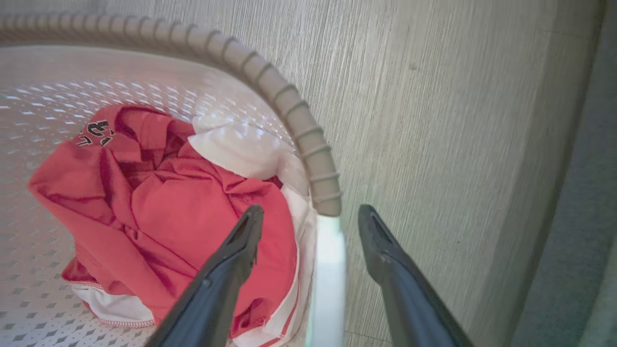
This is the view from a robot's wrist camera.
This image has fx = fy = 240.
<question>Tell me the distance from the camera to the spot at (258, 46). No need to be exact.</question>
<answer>0.26 meters</answer>
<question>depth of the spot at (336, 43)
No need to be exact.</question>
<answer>0.25 meters</answer>
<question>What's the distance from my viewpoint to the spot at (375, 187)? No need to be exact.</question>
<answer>0.25 meters</answer>
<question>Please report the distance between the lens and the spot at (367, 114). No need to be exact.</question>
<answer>0.25 meters</answer>
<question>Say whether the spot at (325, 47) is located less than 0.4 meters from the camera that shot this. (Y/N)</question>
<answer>Y</answer>
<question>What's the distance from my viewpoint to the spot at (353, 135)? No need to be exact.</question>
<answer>0.25 meters</answer>
